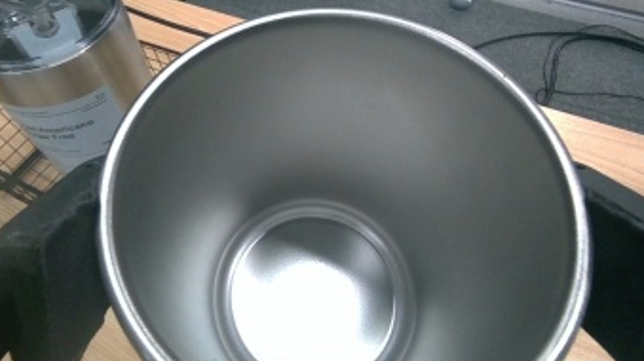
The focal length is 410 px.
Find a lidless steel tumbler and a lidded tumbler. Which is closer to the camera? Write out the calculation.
Lidless steel tumbler: at (344, 202), depth ≈ 11.8 cm
Lidded tumbler: at (54, 59), depth ≈ 20.6 cm
Depths: 11.8 < 20.6
Answer: lidless steel tumbler
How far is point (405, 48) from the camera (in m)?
0.091
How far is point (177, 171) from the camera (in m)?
0.090
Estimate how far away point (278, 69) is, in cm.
9.5
